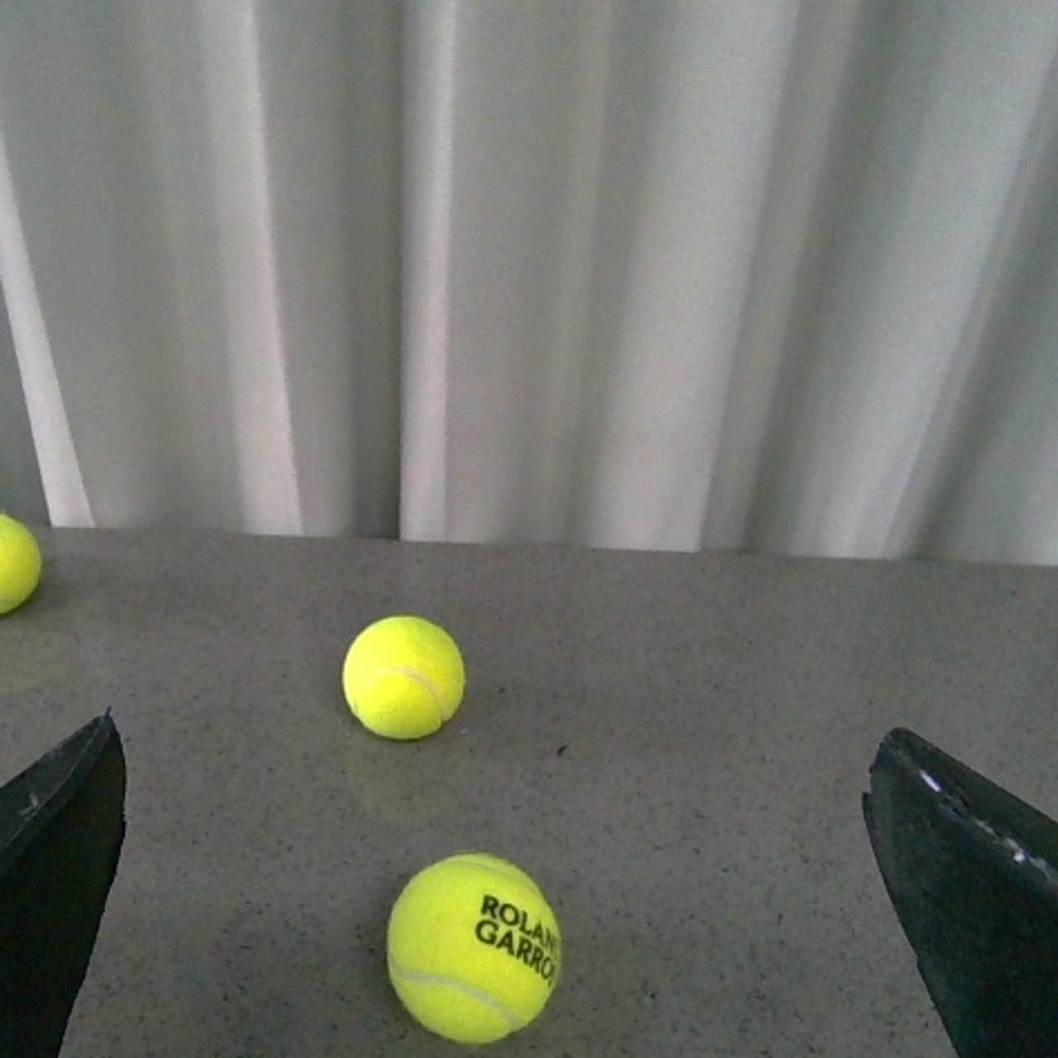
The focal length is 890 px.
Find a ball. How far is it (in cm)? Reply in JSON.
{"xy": [473, 949], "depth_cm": 31.9}
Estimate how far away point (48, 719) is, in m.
0.513
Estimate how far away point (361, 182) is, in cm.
59.0
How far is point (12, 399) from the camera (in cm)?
68.5
